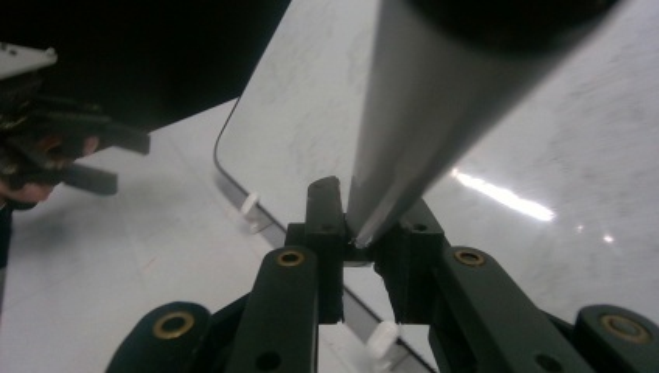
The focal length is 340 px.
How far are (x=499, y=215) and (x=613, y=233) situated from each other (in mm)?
46

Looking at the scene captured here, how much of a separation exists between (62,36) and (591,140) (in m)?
0.648

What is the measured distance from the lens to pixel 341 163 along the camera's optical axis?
0.255 m

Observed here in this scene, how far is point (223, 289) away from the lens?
27.4cm

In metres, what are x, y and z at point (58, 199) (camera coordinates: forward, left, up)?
(0.411, 0.332, -0.017)

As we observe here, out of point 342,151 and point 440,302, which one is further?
point 342,151

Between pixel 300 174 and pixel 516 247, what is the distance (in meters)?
0.167

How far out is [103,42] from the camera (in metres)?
0.510

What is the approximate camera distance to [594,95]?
0.535ft

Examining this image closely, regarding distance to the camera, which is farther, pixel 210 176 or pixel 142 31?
pixel 142 31

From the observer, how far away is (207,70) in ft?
1.878

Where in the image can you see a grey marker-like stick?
(412, 123)

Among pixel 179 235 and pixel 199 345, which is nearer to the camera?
pixel 199 345

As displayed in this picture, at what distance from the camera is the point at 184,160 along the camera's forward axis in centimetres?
44.3

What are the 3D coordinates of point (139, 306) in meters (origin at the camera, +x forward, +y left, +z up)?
(0.273, 0.154, -0.098)

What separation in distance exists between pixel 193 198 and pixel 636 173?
1.203ft

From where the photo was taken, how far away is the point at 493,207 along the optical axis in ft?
0.585

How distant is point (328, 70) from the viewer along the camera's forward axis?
0.293 m
